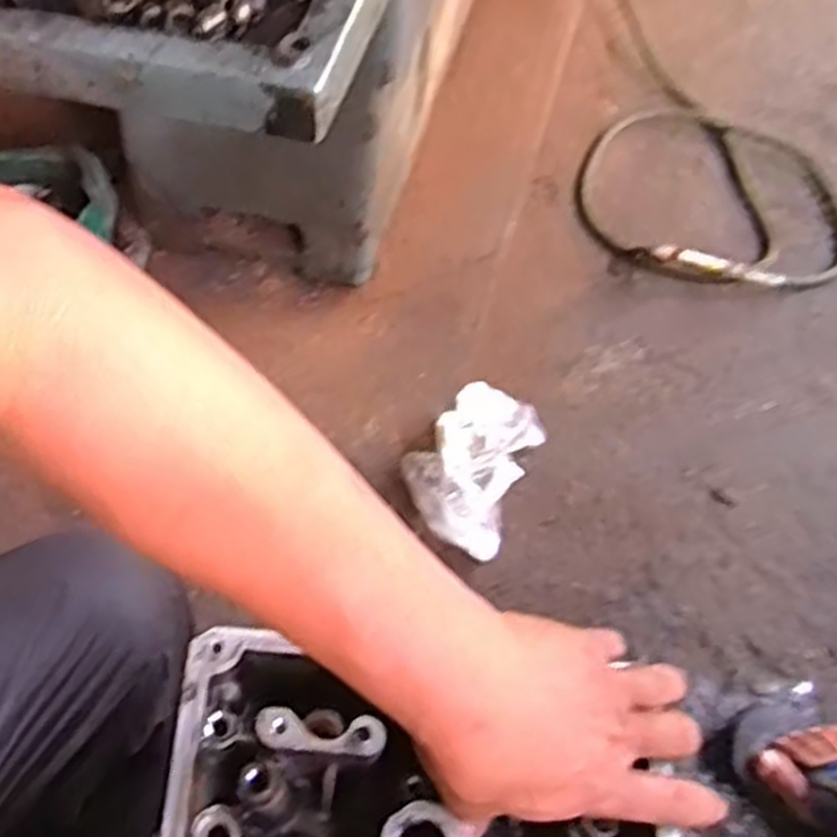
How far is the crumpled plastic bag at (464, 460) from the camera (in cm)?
111.3
